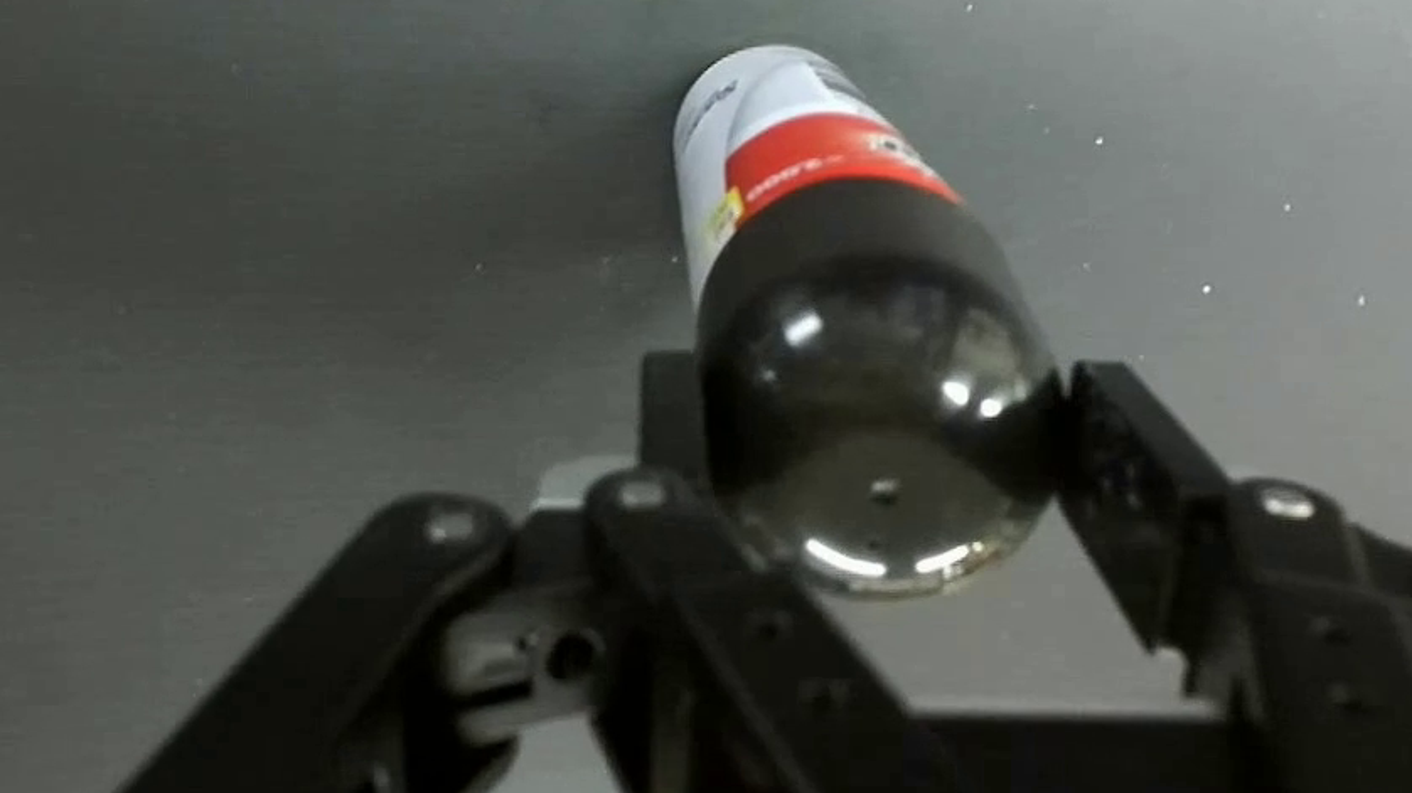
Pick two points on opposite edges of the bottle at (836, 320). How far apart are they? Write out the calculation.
True size ~ 4.4 cm
Endpoints: (698, 336), (1021, 299)
Size in pixels = sqrt((1021 - 698)**2 + (336 - 299)**2) = 325 px
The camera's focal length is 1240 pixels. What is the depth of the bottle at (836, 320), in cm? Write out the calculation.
Distance from the camera = focal length * true size / size in pixels = 1240 * 4.4 / 325 = 16.8 cm
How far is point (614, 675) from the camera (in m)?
0.119
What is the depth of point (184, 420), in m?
0.358
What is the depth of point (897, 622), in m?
0.390
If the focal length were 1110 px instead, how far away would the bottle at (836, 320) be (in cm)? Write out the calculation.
Distance from the camera = focal length * true size / size in pixels = 1110 * 4.4 / 325 = 15.0 cm
